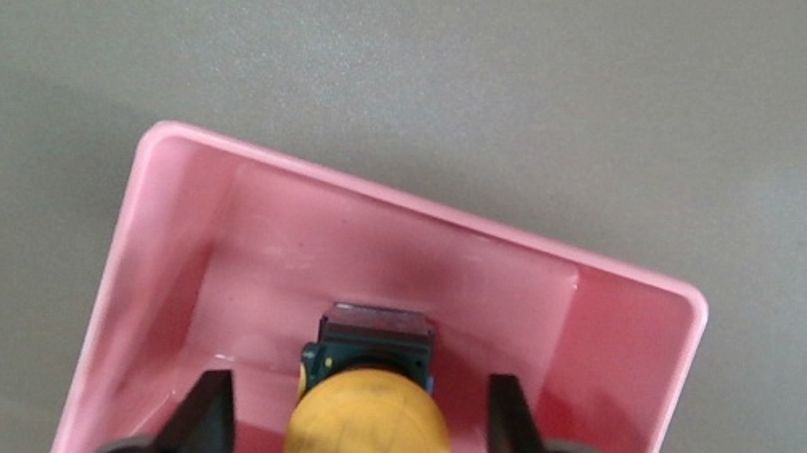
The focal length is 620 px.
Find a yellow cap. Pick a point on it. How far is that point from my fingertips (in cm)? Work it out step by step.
Where the fingertips would meet: pixel (365, 404), depth ≈ 16.4 cm
Yellow cap: pixel (367, 452), depth ≈ 13.9 cm
Forward = object depth - fingertip depth = 13.9 - 16.4 = -2.5 cm
Right of the fingertips ≈ 0.2 cm
Down from the fingertips ≈ 0.2 cm
Distance = sqrt(forward^2 + right^2 + down^2) = sqrt((-2.5)^2 + 0.2^2 + 0.2^2) = 2.5 cm
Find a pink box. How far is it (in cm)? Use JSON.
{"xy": [238, 240], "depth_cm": 21.5}
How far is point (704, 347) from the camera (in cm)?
22.5
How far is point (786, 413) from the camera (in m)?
0.228
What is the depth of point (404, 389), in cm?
14.3
